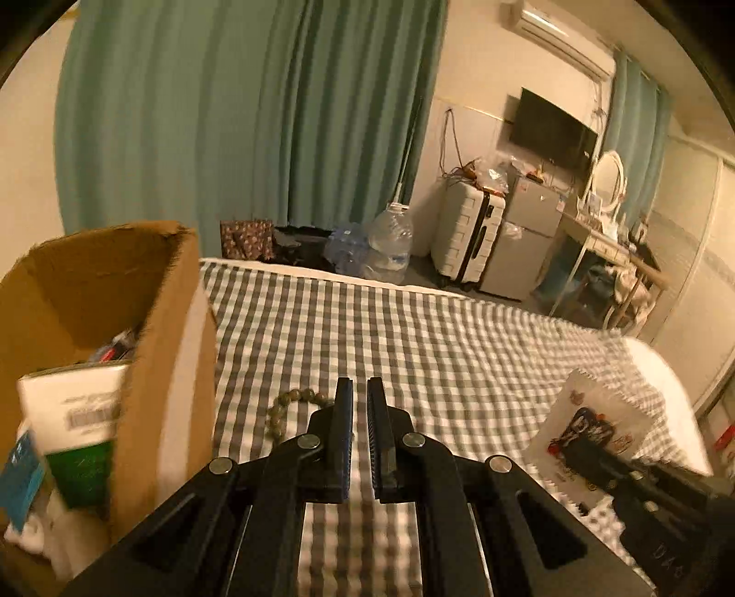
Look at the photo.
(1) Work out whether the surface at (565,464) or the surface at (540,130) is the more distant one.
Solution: The farther one is the surface at (540,130).
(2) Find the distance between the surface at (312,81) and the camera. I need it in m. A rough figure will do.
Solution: Somewhere near 1.3 m.
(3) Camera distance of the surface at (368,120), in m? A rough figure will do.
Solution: Its depth is about 1.5 m.
